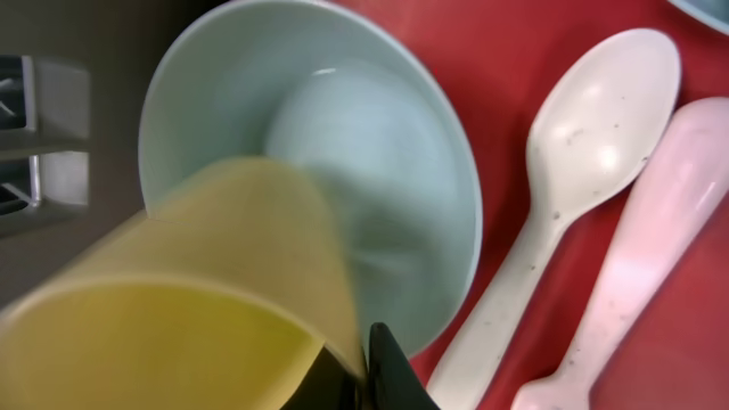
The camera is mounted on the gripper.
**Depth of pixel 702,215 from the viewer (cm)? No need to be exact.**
11 centimetres

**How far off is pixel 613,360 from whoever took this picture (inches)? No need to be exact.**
5 inches

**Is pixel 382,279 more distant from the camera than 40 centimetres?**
nope

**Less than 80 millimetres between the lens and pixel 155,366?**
nope

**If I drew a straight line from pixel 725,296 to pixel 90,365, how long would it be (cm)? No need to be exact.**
19 centimetres

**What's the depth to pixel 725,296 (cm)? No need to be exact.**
12 centimetres

